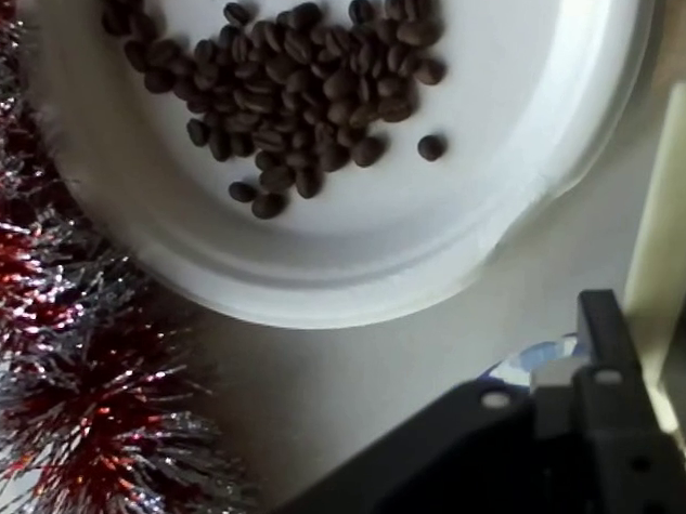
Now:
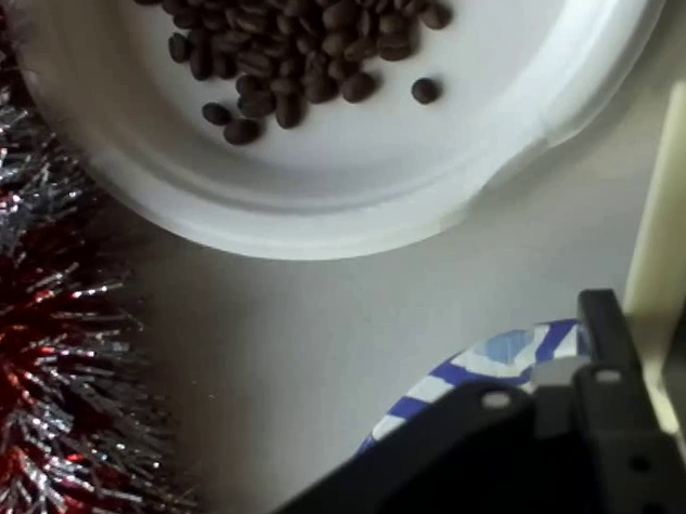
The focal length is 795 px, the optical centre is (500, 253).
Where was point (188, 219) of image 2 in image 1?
[234, 301]
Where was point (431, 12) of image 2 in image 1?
[425, 69]
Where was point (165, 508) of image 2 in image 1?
out of view
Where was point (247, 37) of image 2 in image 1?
[257, 117]
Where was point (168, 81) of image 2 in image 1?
[193, 167]
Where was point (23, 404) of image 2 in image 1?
[120, 488]
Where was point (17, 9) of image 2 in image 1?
[46, 122]
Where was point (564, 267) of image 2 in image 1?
hidden
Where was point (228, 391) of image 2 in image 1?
[296, 444]
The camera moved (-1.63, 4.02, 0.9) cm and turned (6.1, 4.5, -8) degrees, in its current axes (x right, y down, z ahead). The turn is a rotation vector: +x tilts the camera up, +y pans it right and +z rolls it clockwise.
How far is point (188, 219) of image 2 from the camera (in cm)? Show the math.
Match in image 1: (234, 301)
Lens distortion: small
Without the rotation = (234, 301) rotated by (-6.1, -4.5, 8) degrees = (149, 346)
Disparity in y = 346 - 219 = 127 px
Pixels from centre = 346 - 253 = 93 px
Depth = (focal length * move down - pixels from centre * move ahead) / disparity = (795 * 4.02 - 93 * 0.9) / 127 = (3195.9 - 83.7) / 127 = 3112.2 / 127 = 24.5 cm
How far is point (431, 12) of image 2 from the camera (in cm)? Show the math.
Match in image 1: (425, 69)
Lens distortion: small
Without the rotation = (425, 69) rotated by (-6.1, -4.5, 8) degrees = (384, 142)
Disparity in y = 142 - 12 = 130 px
Pixels from centre = 142 - 253 = -111 px
Depth = (focal length * move down - pixels from centre * move ahead) / disparity = (795 * 4.02 - (-111) * 0.9) / 130 = (3195.9 - (-99.9)) / 130 = 3295.8 / 130 = 25.4 cm
